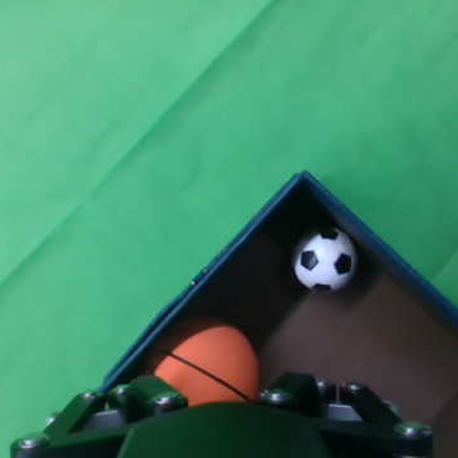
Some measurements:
Would a robot be mistaken if it reported that the tiny soccer ball at pixel (326, 252) appears right of the orange ball at pixel (205, 341) in the camera image? Return JSON.
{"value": "no"}
If an object at the centre and the box at pixel (379, 335) were listed from right to left, would the box at pixel (379, 335) be listed after or before the centre object? Return JSON.
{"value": "before"}
